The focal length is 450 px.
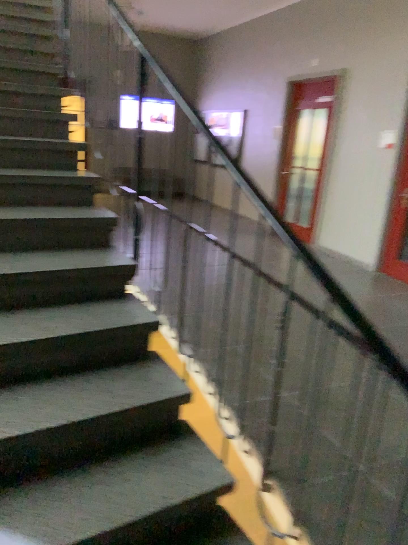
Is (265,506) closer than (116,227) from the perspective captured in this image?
Yes

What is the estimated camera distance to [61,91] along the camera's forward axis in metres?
3.03

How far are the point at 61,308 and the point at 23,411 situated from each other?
533 millimetres

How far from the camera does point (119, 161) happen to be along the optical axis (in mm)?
2387

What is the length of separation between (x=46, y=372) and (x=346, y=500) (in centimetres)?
137

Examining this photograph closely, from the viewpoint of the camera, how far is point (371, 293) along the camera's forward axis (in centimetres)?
452

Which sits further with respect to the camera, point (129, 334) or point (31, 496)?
point (129, 334)

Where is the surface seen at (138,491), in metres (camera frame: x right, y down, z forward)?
(-0.20, 0.68, 1.36)

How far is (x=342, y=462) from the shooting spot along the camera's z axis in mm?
2166

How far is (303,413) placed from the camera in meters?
2.60

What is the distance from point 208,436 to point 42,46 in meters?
3.13

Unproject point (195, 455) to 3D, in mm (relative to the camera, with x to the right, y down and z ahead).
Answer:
(-26, 643, 1533)

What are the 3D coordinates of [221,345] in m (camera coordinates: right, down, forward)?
(0.13, 0.55, 3.19)

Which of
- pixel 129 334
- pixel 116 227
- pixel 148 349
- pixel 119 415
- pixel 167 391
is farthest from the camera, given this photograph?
pixel 116 227

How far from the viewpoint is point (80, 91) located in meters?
2.99

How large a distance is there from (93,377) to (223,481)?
0.61m

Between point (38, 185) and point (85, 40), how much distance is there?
1.23 meters

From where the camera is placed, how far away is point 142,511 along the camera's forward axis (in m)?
1.29

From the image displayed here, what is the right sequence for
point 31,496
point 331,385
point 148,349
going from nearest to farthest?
point 31,496, point 148,349, point 331,385

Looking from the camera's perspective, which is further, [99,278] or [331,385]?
[331,385]

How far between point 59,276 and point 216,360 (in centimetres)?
154

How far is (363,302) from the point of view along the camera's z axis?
173 inches

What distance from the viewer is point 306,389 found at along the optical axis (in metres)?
2.82
